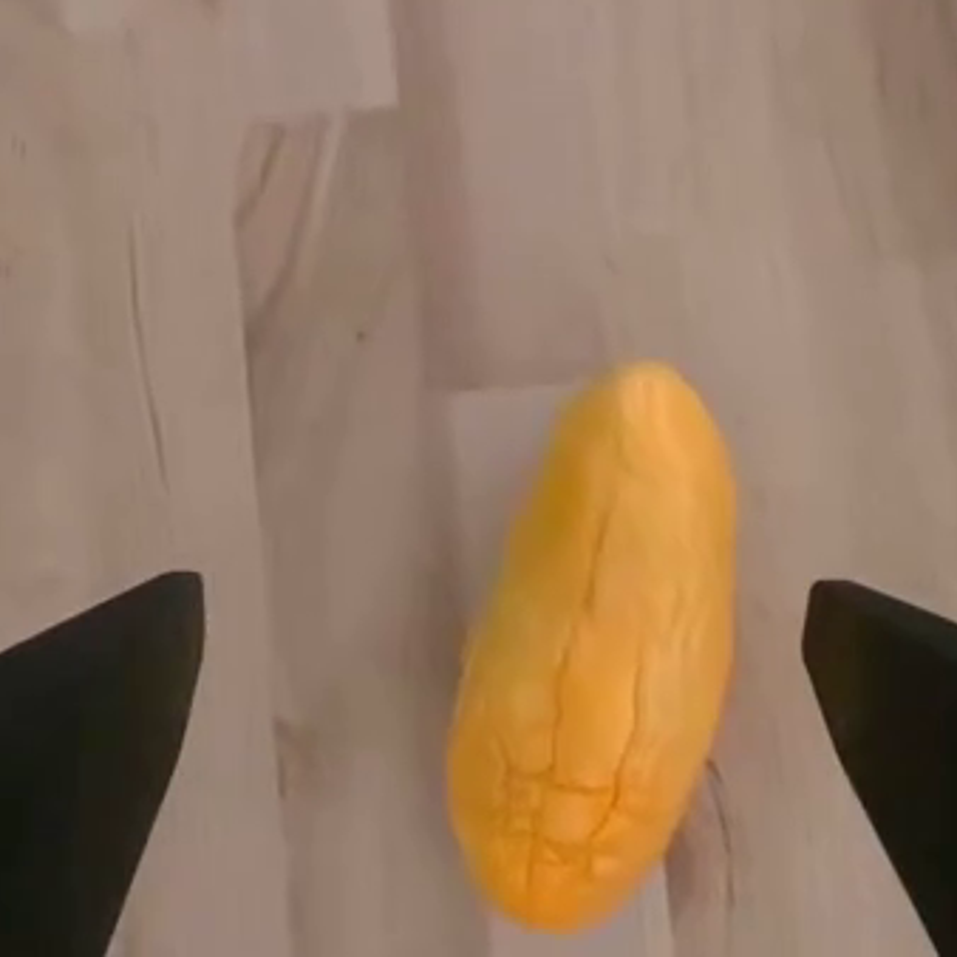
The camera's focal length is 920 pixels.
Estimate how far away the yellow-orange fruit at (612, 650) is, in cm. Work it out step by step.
Actual size: about 5.1 cm
Endpoints: (479, 615), (728, 681)
Size in pixels = sqrt((728 - 479)^2 + (681 - 615)^2) = 258 px
Depth = focal length * actual size / size in pixels = 920 * 5.1 / 258 = 18.2 cm
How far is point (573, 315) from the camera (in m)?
0.231
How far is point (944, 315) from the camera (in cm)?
21.8
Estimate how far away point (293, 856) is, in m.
0.229
